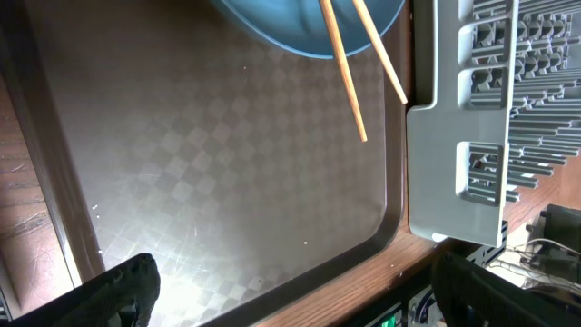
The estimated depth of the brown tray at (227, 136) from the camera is 217 millimetres.
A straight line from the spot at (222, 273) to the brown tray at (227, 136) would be 108 millimetres long.
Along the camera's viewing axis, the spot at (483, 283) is 72 millimetres out.
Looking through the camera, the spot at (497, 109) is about 274 millimetres away.
